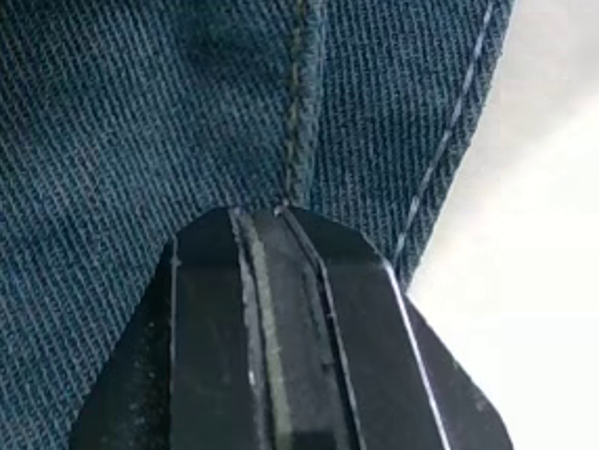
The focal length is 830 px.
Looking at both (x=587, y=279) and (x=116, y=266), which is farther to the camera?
(x=587, y=279)

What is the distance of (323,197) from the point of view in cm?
9.9

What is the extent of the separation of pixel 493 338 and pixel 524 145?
0.026m

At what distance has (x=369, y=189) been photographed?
100 millimetres

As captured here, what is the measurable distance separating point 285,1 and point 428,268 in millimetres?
38

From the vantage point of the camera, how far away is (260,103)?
0.097 metres

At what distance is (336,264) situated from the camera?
2.91 inches

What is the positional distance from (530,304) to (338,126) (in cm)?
3.5

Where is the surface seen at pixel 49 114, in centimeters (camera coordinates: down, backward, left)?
(-1.3, -9.1, 2.8)

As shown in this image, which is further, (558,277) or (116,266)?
(558,277)

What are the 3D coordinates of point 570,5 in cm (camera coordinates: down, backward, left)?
(-3.2, -12.0, -3.9)

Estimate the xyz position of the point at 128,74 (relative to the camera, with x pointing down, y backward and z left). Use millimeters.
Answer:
(-18, -94, 20)

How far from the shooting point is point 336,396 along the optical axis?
62mm

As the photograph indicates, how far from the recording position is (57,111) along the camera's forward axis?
91 millimetres

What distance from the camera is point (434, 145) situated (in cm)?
10.3

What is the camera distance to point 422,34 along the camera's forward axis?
10.4 centimetres

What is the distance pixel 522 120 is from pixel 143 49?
2.07 inches

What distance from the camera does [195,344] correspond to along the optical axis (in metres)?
0.064
